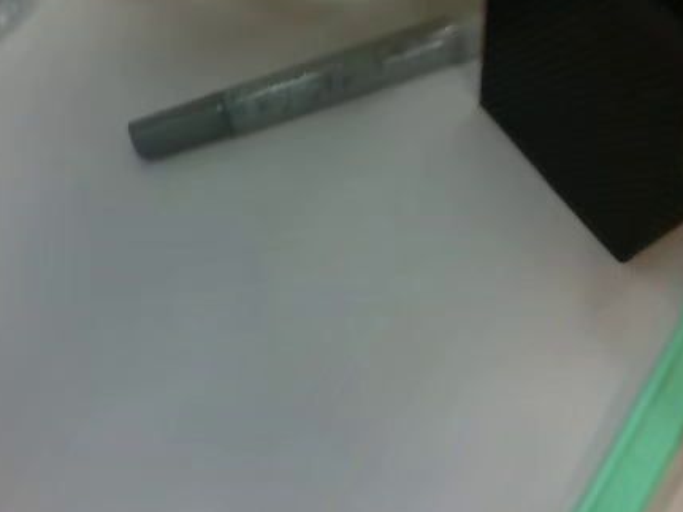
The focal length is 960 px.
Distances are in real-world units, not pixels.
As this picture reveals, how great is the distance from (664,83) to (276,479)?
14.6 centimetres

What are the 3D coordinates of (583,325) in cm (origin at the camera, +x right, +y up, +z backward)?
(7.0, -2.0, -28.0)

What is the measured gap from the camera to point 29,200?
318 mm

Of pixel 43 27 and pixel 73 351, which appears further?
pixel 43 27

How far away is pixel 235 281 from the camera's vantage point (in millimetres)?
297

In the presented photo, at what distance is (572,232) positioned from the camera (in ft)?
0.96

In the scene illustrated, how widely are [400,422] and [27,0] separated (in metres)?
0.21

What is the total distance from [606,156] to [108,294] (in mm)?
154

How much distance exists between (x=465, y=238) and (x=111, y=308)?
11.2 cm

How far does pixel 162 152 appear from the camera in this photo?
1.035 feet

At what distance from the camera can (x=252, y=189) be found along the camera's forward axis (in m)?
0.31

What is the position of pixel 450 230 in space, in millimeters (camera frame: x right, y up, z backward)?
(34, 8, -297)

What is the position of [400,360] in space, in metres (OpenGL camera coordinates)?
(0.017, -0.031, -0.281)

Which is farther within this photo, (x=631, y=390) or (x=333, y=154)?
(x=333, y=154)

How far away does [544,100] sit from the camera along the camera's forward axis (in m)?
0.27

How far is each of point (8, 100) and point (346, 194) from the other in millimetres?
127

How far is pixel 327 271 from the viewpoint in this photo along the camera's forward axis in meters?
0.29

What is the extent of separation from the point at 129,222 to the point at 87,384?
5.5 cm

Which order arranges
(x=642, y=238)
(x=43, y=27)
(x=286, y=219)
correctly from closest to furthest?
(x=642, y=238) < (x=286, y=219) < (x=43, y=27)

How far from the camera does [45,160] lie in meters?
0.32

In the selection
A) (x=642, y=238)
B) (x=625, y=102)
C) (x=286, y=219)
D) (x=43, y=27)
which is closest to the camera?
(x=625, y=102)

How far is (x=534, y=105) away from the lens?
0.28 metres

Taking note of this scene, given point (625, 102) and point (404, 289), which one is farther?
point (404, 289)
